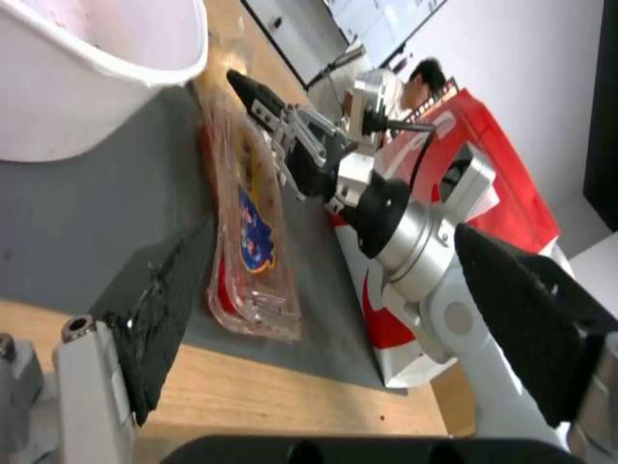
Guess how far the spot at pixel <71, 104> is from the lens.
6.1 inches

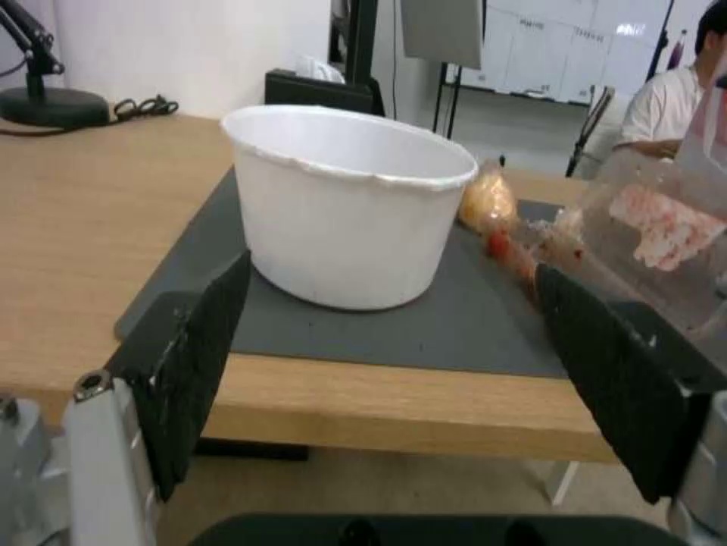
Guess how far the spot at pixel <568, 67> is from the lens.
114.3 inches

